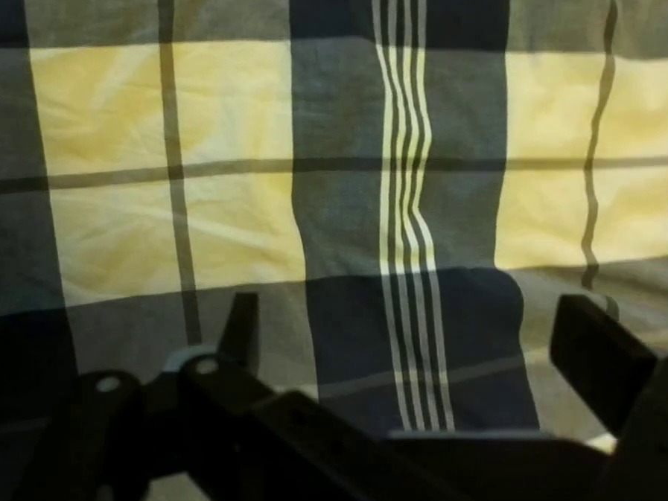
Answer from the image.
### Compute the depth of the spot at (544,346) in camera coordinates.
about 0.433 meters

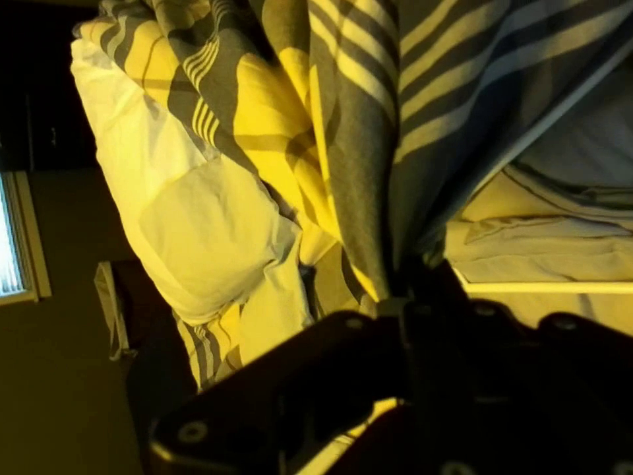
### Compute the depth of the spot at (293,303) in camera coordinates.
about 0.650 meters

